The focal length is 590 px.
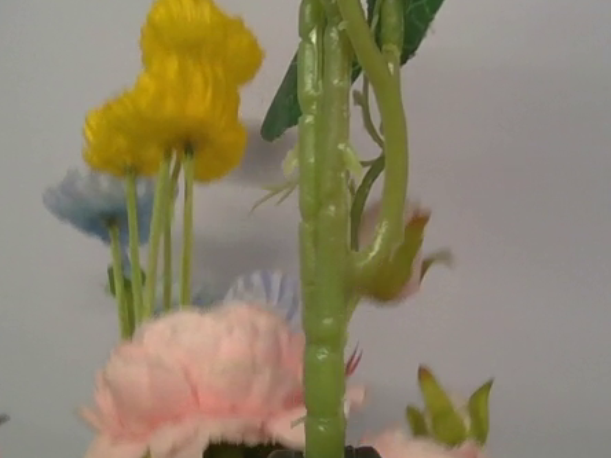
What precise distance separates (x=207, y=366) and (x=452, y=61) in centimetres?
30.9

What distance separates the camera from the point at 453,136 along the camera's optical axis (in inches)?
15.39

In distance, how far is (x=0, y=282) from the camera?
0.425 metres

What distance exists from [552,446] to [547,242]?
0.135 metres

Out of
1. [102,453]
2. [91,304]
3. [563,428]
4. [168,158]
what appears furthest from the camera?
[91,304]

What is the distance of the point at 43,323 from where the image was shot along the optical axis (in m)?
0.420

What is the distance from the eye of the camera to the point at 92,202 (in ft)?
0.907

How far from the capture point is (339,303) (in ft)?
0.299

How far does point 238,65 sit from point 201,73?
1.59 inches

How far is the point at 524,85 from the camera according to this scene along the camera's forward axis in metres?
0.386

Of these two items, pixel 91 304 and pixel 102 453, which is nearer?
pixel 102 453

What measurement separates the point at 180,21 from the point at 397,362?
24.7cm

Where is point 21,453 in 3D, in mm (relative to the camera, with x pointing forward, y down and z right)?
(418, 162, -205)

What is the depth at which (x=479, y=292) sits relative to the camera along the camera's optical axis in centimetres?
38.6

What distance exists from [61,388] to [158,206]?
9.08 inches

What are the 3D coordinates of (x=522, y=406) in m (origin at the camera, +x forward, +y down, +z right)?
(0.381, 0.118, 0.144)

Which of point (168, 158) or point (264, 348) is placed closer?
point (264, 348)

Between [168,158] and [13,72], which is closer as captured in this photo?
[168,158]

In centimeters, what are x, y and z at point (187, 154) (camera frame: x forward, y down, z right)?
(26.0, -3.2, -5.1)

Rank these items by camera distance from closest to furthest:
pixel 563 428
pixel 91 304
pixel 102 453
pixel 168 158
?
pixel 102 453 < pixel 168 158 < pixel 563 428 < pixel 91 304

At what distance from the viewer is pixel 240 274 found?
401mm

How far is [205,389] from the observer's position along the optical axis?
14.7cm

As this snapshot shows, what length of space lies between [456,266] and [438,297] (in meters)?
0.024
